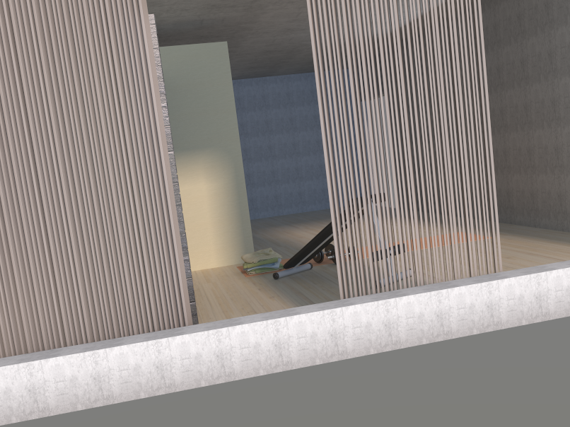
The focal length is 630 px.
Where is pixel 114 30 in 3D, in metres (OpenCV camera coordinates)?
(-0.93, -1.01, 3.48)

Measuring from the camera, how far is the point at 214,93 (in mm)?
7093

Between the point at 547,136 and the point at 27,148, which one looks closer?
the point at 27,148

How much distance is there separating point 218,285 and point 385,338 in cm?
273

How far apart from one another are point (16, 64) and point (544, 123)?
551 cm

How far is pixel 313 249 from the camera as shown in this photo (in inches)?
232

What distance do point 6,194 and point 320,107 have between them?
5.99ft

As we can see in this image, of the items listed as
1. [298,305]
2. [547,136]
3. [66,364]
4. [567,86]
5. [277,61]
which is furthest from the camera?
[277,61]

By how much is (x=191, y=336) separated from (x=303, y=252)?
8.21 ft

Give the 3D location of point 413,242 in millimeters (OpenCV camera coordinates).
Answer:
(800, 179, 3905)

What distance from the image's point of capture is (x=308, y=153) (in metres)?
12.8

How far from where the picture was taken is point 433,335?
3.75 metres

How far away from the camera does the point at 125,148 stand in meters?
3.52

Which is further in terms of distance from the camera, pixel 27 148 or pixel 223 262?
pixel 223 262

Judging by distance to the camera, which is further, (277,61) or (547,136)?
(277,61)

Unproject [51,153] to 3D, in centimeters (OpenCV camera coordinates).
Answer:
(-127, -32, 343)

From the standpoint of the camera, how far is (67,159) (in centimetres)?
345

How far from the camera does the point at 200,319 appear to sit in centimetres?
483

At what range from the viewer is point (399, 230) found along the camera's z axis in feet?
12.7

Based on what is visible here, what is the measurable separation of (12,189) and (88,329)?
87 cm

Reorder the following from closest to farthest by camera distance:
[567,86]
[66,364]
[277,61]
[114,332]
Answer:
1. [66,364]
2. [114,332]
3. [567,86]
4. [277,61]

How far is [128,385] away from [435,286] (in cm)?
190

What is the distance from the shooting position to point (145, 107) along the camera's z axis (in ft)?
11.6
